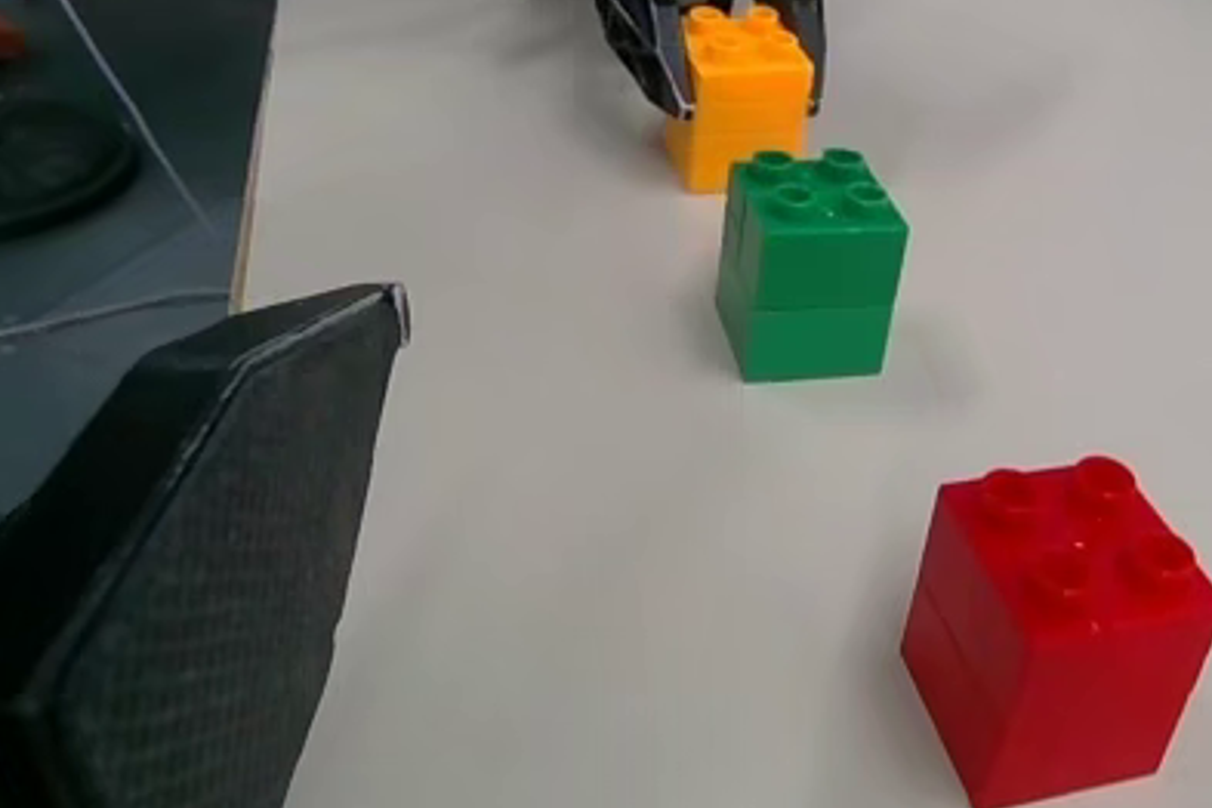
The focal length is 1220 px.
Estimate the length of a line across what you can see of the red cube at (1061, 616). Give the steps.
Physical span ≈ 4.8 cm
Opposite edges: (1028, 468), (1100, 784)
Span in the image = √((1100 − 1028)² + (784 − 468)²) = 324 px
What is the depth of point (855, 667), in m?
0.197
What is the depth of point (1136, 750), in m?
0.178
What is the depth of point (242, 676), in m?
0.069
